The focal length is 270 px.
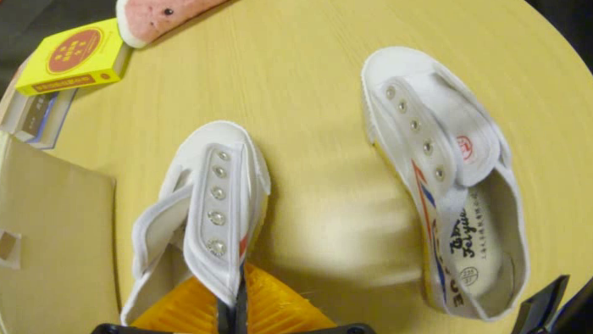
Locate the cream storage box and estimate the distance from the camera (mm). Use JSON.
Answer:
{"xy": [47, 238], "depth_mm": 174}

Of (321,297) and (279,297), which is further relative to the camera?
(321,297)

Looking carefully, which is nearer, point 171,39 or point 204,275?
point 204,275

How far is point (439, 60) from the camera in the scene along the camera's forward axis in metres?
0.23

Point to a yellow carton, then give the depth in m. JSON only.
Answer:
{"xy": [76, 56], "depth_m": 0.346}

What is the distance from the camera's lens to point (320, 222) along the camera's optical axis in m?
0.22

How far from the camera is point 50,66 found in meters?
0.33

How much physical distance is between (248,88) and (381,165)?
17.7 cm

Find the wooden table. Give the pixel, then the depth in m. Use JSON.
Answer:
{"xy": [301, 61], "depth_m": 0.288}

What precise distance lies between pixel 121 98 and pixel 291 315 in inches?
17.30

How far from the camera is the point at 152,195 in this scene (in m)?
0.28

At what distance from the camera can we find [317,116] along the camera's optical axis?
0.839 feet

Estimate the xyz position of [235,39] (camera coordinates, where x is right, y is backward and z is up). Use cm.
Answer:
(-8.0, -33.7, 20.5)

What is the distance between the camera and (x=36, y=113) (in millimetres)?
360

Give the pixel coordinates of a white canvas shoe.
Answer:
[217,197]

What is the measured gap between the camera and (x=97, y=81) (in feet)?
1.21

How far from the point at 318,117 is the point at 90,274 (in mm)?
312

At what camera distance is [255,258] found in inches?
8.67

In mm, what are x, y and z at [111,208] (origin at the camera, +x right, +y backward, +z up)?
(-225, -281, -66)

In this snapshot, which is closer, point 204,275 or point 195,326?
point 195,326

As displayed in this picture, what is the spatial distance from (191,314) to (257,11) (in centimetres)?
42.4
